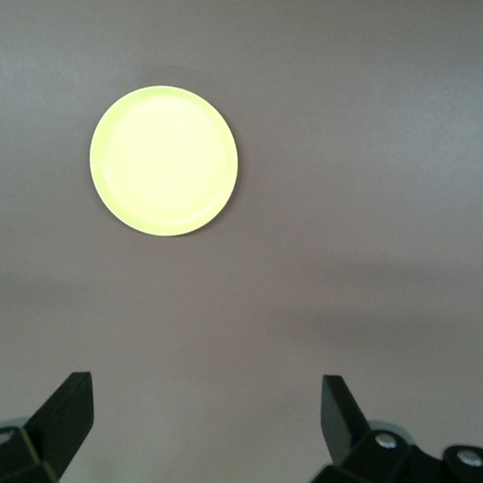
The true width of the yellow plate at (x=164, y=150) is 184 millimeters.
